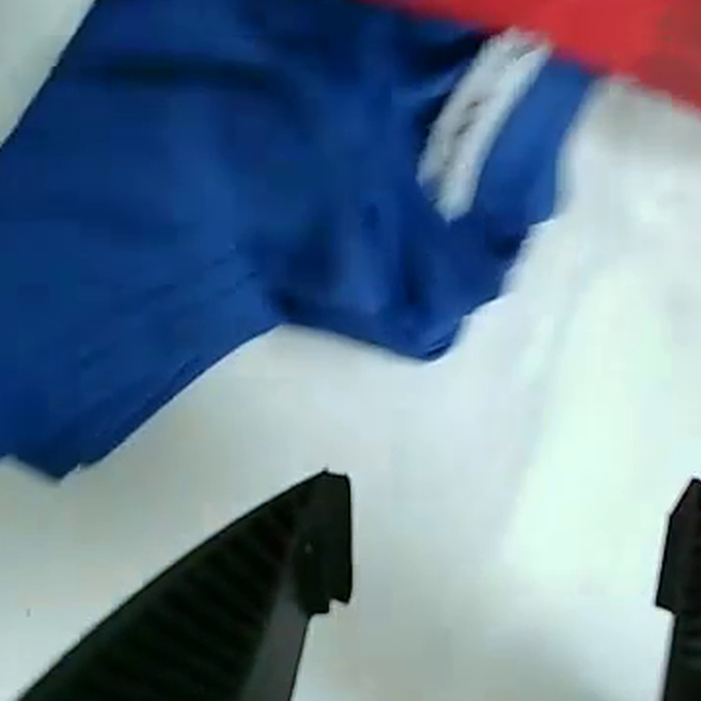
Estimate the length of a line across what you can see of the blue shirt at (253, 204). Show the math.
True size ≈ 13.7 cm
Endpoints: (53, 478), (398, 8)
Size in the image = √((398 - 53)² + (478 - 8)²) = 583 px
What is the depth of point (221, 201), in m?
0.181
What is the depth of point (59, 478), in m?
0.219
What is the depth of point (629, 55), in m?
0.175
